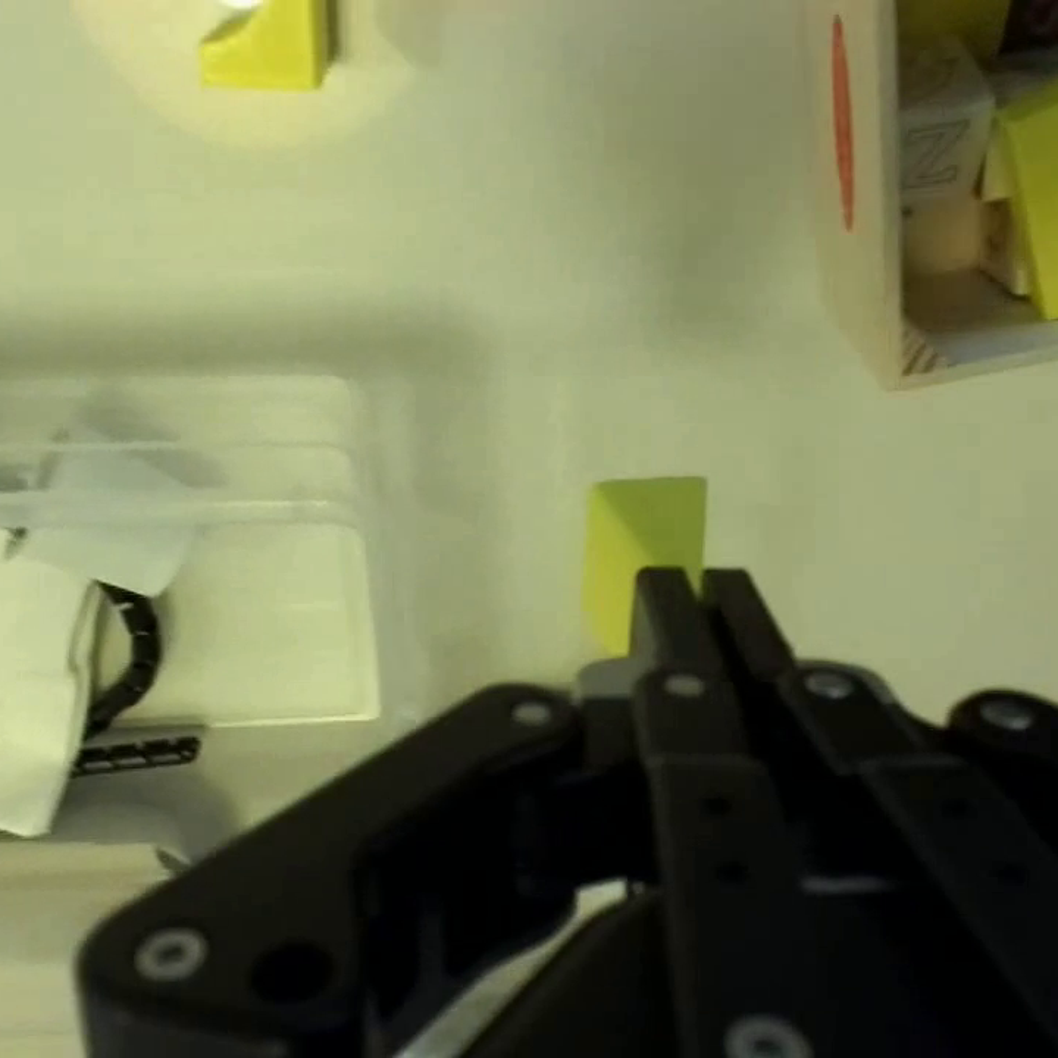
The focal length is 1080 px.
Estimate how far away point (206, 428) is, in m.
0.359
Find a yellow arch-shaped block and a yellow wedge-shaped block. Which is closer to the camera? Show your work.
Yellow arch-shaped block: at (297, 53), depth ≈ 26.8 cm
Yellow wedge-shaped block: at (634, 535), depth ≈ 19.5 cm
Depths: 19.5 < 26.8
Closer: yellow wedge-shaped block
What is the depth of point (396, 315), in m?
0.339
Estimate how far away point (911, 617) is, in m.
0.412
